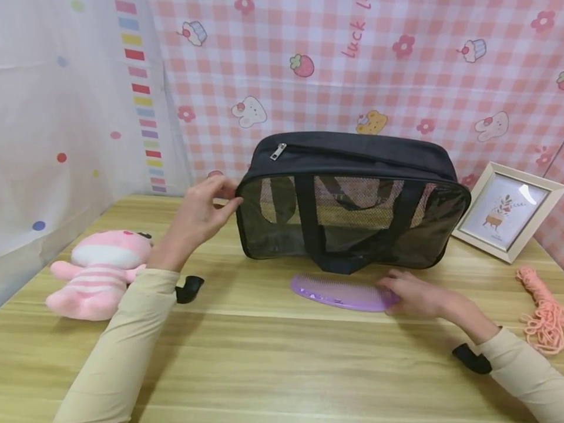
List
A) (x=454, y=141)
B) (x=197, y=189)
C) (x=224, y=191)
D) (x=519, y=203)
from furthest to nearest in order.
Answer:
1. (x=454, y=141)
2. (x=519, y=203)
3. (x=224, y=191)
4. (x=197, y=189)

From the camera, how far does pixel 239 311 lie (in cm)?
49.2

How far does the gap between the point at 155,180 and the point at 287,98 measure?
41.3 centimetres

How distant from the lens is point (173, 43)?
563 mm

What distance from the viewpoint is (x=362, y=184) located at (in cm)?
68.4

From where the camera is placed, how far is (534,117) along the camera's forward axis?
54.2 cm

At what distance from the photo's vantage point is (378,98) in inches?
22.48

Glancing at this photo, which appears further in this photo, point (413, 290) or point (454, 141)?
point (454, 141)

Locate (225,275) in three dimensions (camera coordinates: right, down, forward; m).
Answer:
(-0.103, 0.132, 0.565)

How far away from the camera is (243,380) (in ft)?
1.329

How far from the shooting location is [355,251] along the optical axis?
520 mm

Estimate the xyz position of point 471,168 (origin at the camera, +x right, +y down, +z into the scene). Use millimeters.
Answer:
(431, -109, 622)

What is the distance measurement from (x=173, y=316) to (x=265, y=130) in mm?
438

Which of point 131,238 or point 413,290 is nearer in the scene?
point 413,290

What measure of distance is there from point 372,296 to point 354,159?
26.4 cm

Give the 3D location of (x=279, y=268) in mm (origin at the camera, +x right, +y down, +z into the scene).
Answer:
(-4, 122, 567)

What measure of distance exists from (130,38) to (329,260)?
0.578 m

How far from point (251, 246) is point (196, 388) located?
247mm

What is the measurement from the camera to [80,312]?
18.40 inches

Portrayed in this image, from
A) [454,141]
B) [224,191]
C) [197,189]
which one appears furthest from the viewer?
[454,141]

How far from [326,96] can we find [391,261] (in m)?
0.390

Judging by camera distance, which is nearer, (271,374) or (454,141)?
(271,374)

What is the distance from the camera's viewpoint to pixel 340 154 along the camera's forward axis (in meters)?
0.443
